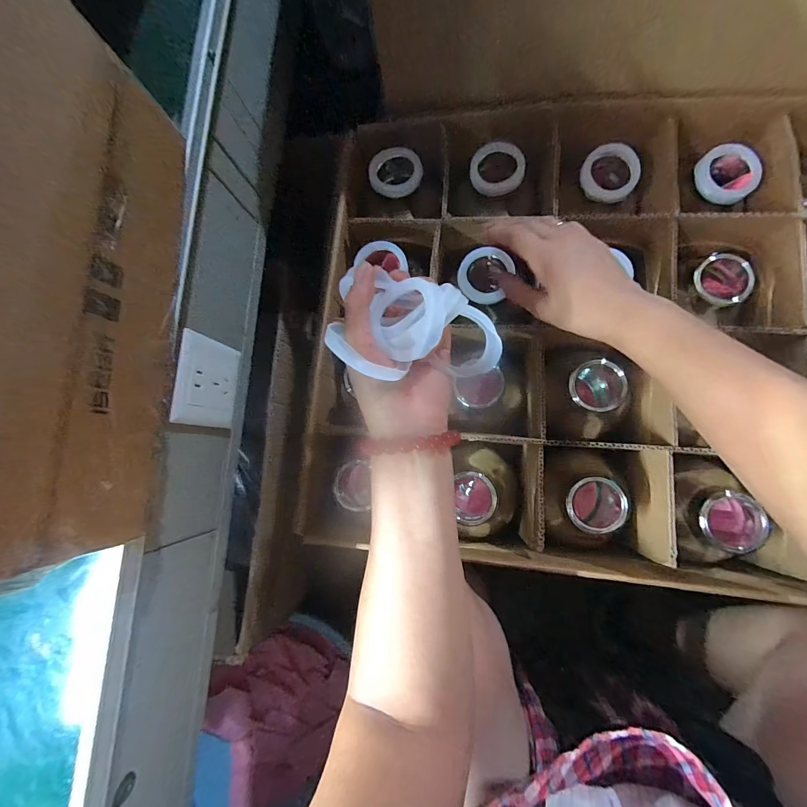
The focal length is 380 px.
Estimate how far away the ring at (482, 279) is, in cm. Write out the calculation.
Opposite edges: (486, 246), (486, 306)
Actual size ≈ 6.2 cm
Size in pixels = 306 − 246 = 60 px
Distance = focal length × actual size / size in pixels = 380 × 6.2 / 60 = 39.3 cm
